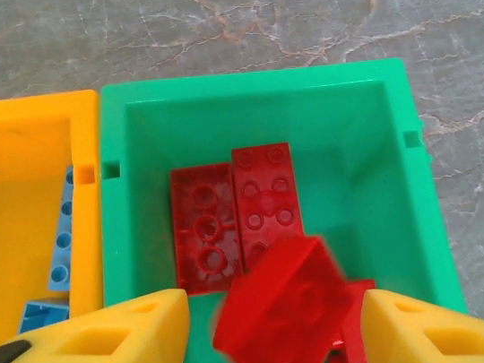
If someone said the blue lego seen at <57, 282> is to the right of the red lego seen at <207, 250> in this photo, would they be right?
no

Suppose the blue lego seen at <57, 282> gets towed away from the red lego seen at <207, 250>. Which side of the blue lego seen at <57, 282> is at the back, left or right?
right

